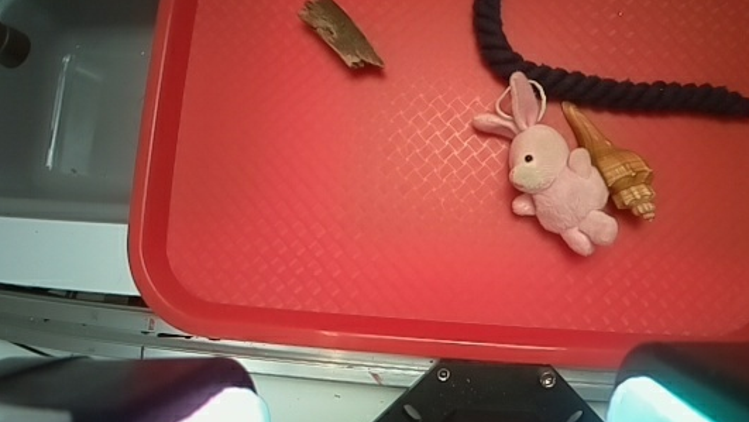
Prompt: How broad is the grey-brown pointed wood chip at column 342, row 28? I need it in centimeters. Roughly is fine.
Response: About 2 cm across.

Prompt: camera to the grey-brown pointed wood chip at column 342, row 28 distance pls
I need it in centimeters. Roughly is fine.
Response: Roughly 28 cm from the viewpoint.

